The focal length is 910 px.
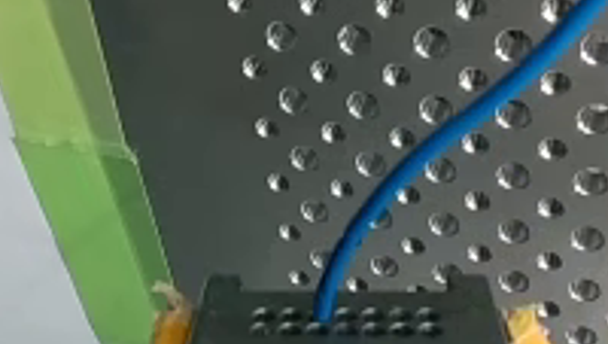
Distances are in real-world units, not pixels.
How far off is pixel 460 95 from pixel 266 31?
0.054 metres

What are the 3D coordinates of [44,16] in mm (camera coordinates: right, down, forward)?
(-74, -44, 267)

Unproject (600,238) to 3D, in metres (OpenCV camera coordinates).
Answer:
(0.083, 0.019, 0.255)

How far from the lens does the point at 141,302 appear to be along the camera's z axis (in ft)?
1.121

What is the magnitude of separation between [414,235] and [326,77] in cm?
5.8

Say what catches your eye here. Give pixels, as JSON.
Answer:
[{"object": "blue cable", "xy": [503, 89]}]

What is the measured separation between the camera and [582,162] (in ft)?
0.782

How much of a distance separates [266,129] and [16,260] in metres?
0.138

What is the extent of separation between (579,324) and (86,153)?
6.47 inches

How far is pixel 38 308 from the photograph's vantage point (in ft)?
1.218

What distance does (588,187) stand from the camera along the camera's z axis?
0.803ft

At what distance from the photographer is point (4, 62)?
0.285m

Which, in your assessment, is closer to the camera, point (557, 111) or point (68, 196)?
point (557, 111)

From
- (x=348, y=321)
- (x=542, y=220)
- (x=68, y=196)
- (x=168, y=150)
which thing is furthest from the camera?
(x=68, y=196)

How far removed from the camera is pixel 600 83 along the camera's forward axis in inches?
8.77

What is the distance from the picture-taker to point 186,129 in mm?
278

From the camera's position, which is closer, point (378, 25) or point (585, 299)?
point (378, 25)

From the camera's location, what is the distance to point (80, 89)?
11.09 inches
